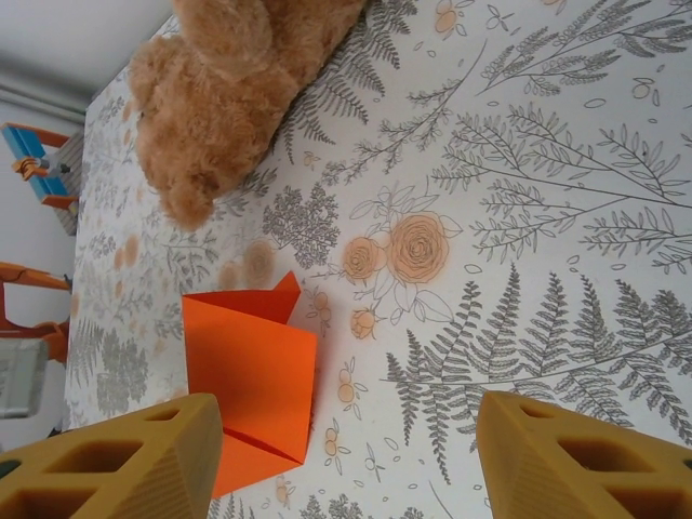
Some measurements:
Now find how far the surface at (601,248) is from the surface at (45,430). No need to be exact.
0.82 m
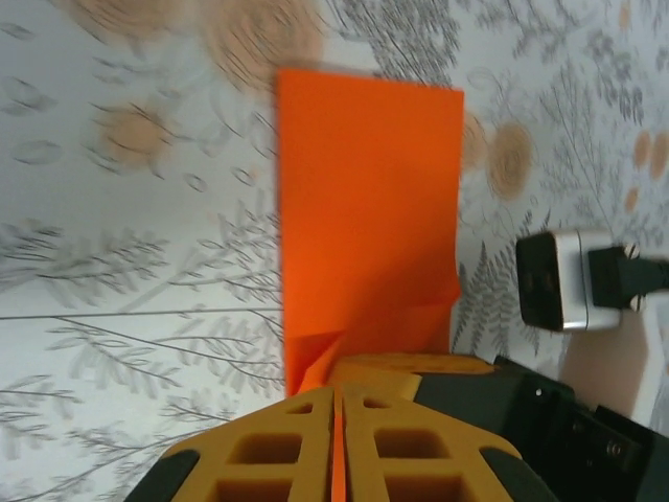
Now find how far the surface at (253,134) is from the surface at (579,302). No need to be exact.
0.13 m
